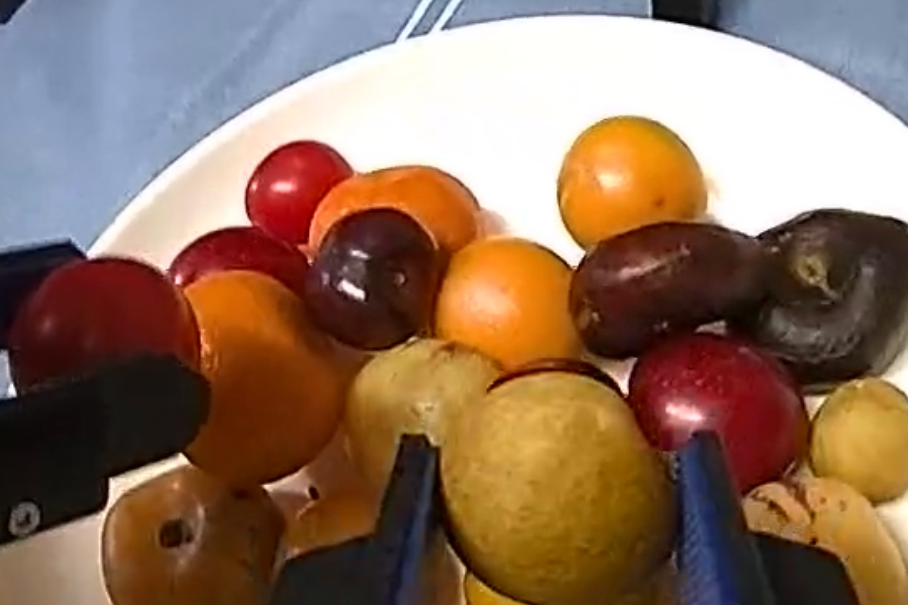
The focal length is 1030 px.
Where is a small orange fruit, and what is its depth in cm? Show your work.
Location: (278, 385)
Edge pixels: (266, 484), (268, 278)
Span in the image = √((268 − 266)² + (484 − 278)²) = 206 px
Real span ≈ 4.4 cm
Distance = focal length × real span / span in the image = 1030 × 4.4 / 206 = 22.0 cm
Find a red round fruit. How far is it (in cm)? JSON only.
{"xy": [101, 310], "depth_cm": 14.5}
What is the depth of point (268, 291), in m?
0.210
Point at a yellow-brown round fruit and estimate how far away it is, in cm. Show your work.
Location: (557, 498)
Edge pixels: (442, 491), (671, 491)
Span in the image = 671 − 442 = 229 px
Real span ≈ 2.4 cm
Distance = focal length × real span / span in the image = 1030 × 2.4 / 229 = 10.8 cm
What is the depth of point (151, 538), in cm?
20.9
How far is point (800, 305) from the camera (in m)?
0.221
